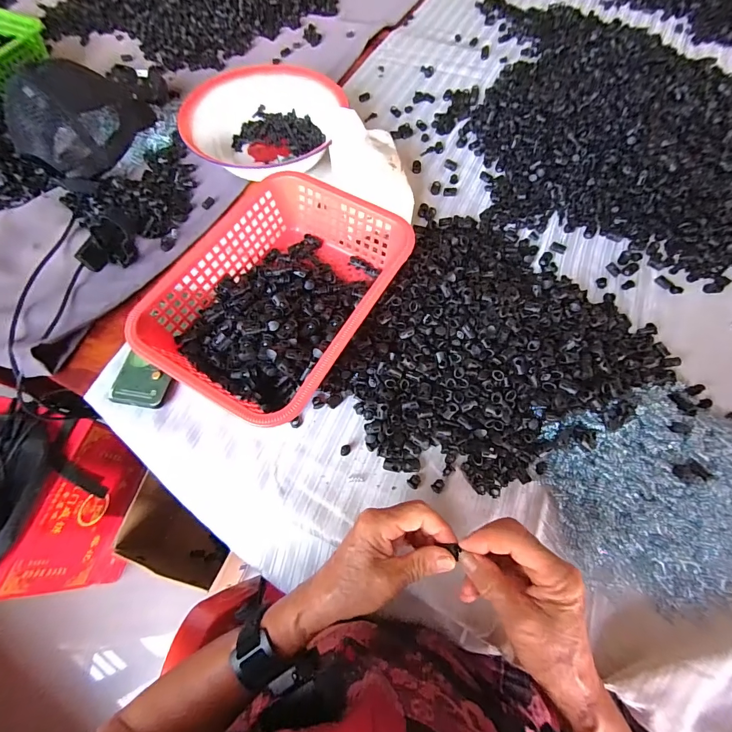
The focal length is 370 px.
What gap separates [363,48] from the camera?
736 mm

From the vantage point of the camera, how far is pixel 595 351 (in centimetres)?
40.8

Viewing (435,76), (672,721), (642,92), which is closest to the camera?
(672,721)

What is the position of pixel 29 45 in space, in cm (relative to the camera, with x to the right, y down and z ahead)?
(-59.7, -56.9, 66.5)

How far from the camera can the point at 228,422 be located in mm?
434

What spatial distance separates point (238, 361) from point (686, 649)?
0.503m

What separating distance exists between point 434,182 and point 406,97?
0.731ft

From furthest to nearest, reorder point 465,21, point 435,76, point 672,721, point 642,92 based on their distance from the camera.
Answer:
point 465,21
point 435,76
point 642,92
point 672,721

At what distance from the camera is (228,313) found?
44.9 cm

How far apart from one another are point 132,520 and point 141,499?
0.132 ft

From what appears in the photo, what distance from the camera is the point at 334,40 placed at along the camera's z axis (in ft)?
2.460

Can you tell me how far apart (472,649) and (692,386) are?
1.271ft

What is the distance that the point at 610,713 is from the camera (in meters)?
0.249

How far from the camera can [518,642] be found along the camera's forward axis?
254 millimetres

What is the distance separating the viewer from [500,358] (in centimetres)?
41.3

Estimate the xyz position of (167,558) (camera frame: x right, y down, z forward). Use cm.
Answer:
(-41.6, 40.3, 78.3)

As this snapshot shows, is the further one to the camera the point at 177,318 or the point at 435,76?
the point at 435,76

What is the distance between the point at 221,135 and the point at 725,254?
760mm

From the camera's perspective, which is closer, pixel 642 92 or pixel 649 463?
pixel 649 463

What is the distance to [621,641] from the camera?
0.344m

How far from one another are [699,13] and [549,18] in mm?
281

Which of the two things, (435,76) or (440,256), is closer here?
(440,256)

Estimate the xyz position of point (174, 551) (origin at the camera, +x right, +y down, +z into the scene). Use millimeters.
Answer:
(-414, 400, 808)
